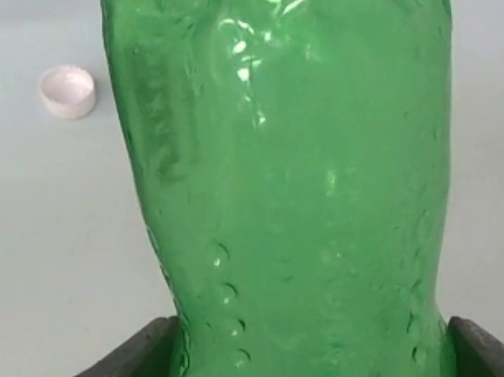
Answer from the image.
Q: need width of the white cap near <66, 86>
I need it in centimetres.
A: Approximately 3.2 cm.
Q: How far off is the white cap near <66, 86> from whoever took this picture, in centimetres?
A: Approximately 38.5 cm.
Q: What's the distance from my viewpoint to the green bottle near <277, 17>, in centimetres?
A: Approximately 9.4 cm.
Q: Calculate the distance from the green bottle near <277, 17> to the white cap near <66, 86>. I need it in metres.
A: Approximately 0.332 m.
